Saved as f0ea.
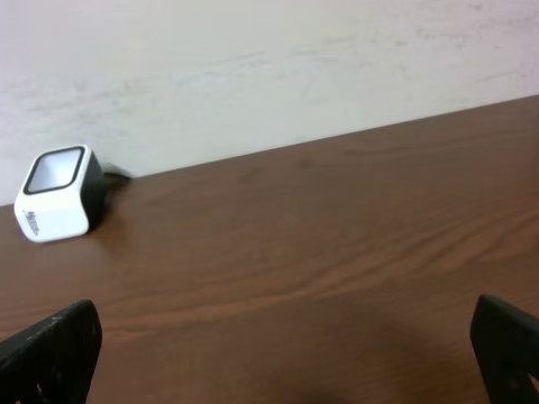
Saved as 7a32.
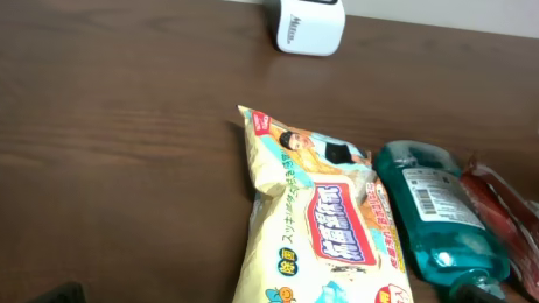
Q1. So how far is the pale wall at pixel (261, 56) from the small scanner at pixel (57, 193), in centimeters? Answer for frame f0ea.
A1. 33.1 cm

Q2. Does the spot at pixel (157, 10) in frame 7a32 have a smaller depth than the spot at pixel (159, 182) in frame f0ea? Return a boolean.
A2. true

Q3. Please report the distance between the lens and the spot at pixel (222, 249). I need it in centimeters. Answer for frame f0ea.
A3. 40.7 cm

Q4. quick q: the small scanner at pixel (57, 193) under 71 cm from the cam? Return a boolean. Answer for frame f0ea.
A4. true

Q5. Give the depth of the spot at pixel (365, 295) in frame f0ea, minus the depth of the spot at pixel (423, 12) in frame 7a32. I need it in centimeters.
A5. -38.2 cm

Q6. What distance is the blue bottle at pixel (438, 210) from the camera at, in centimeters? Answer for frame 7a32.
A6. 28.3 cm

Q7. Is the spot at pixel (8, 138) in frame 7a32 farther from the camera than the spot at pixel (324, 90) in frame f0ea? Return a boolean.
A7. false

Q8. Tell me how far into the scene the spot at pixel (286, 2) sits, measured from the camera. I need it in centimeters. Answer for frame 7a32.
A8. 46.1 cm

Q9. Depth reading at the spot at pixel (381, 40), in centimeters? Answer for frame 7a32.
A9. 60.5 cm

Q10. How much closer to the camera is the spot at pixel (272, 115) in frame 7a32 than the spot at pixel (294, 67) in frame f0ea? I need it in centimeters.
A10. 15.7 cm

